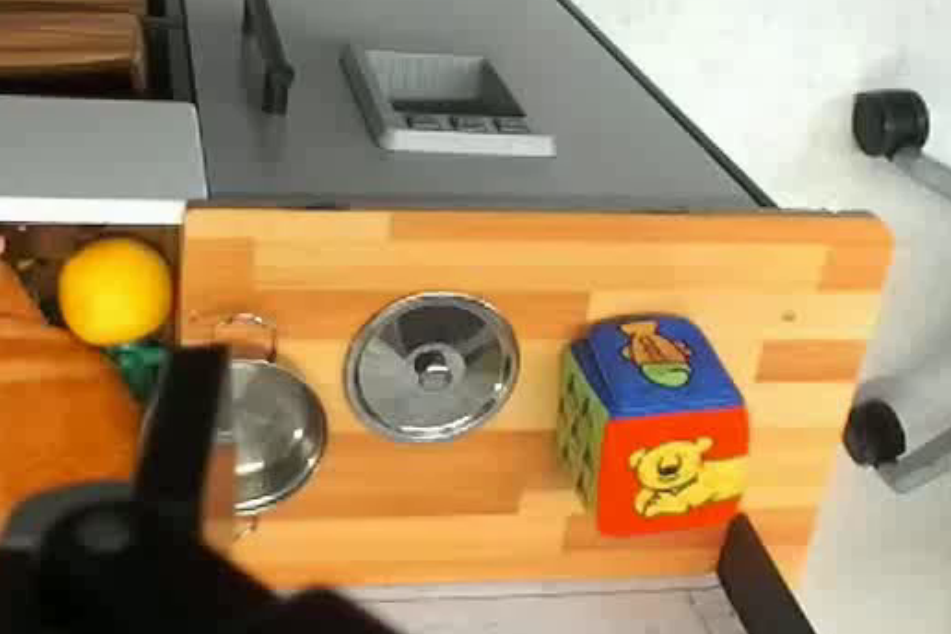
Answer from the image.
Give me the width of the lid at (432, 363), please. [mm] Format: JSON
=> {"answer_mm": 93}
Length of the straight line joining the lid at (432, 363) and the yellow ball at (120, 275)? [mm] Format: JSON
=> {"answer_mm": 171}
